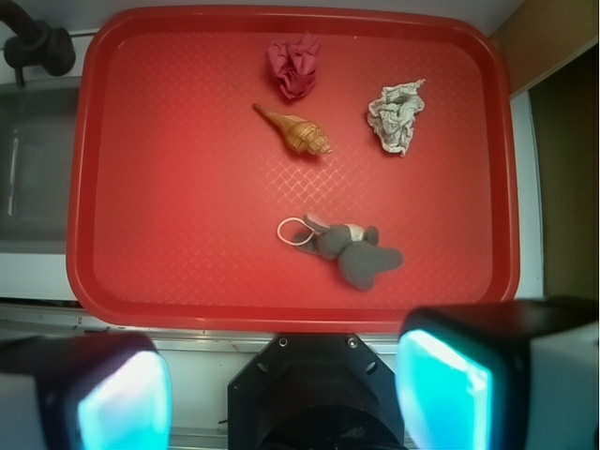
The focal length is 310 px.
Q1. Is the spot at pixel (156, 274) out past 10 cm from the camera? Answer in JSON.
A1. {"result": true}

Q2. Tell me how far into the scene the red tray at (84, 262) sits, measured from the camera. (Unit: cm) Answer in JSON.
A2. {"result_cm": 26.3}

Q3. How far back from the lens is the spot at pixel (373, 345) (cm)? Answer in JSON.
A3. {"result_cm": 26.8}

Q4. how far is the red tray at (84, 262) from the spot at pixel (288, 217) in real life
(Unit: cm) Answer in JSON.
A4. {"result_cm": 18.3}

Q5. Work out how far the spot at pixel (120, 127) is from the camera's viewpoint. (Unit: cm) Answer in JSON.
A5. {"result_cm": 27.9}

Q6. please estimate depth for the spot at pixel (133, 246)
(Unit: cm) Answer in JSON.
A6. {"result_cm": 27.1}

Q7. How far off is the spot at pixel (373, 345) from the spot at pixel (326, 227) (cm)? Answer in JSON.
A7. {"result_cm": 11.3}

